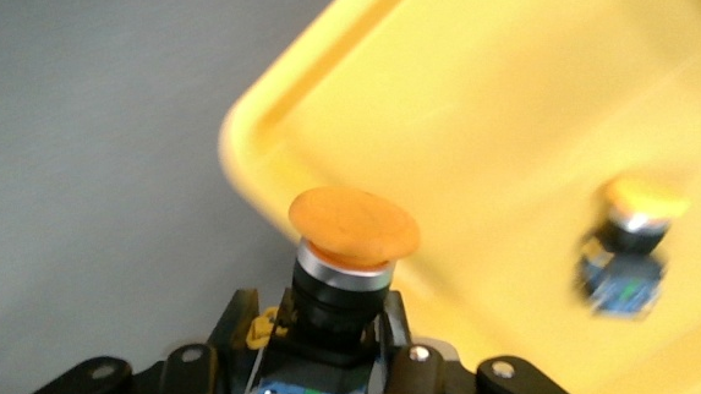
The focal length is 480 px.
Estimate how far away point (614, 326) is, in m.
0.32
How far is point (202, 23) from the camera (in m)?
0.27
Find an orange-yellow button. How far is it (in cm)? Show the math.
Location: (352, 226)
Edge pixels: (290, 207), (415, 249)
Size in the image = sqrt((415 - 290)**2 + (249 - 207)**2) = 132 px
Physical size ~ 3.8 cm
Distance = focal length * physical size / size in the image = 480 * 3.8 / 132 = 13.8 cm
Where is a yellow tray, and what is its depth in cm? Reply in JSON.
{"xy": [526, 50], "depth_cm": 26.2}
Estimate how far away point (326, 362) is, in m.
0.13
